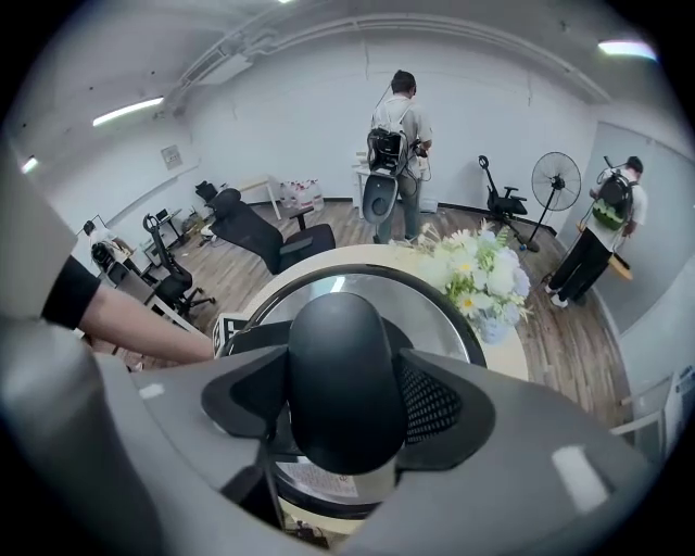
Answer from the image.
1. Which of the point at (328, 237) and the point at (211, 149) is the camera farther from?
point at (211, 149)
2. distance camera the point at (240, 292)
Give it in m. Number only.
1.73
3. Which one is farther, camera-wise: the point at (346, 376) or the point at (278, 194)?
point at (278, 194)
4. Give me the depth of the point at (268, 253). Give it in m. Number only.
1.23
